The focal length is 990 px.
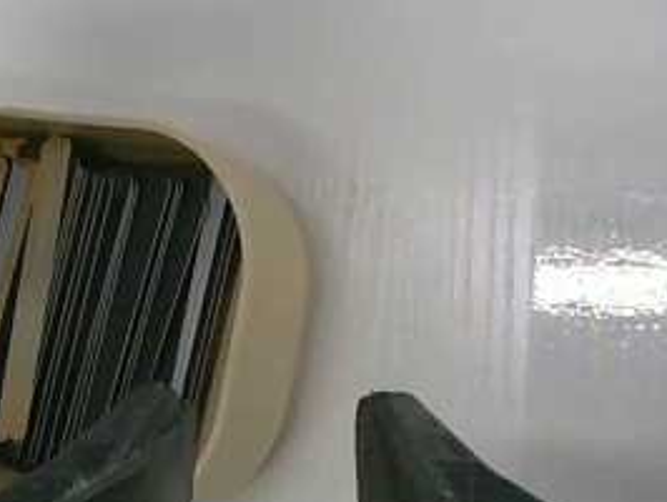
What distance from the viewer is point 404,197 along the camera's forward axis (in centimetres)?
26.0

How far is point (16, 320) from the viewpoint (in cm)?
27.2

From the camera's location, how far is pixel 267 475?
0.861ft

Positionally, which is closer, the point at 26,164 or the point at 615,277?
the point at 615,277

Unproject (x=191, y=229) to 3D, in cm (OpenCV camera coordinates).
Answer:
(-3.6, -0.5, 25.7)

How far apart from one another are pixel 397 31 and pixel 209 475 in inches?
4.90

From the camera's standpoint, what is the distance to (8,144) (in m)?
0.285

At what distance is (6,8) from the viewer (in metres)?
0.315

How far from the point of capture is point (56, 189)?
275 millimetres

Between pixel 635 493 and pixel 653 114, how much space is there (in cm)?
8.8

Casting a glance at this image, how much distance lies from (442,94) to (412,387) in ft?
0.247

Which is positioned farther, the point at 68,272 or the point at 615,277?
the point at 68,272

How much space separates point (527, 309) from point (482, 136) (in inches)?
1.78

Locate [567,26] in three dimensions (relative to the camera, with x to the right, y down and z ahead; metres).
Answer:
(0.057, -0.054, 0.252)

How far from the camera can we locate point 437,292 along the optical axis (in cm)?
25.3

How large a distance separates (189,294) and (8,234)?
0.062 meters

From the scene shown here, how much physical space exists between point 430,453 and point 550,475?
0.134 metres

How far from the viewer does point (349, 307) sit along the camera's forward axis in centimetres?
26.1

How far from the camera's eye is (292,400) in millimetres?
263

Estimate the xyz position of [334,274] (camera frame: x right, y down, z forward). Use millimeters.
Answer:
(0, 7, 264)
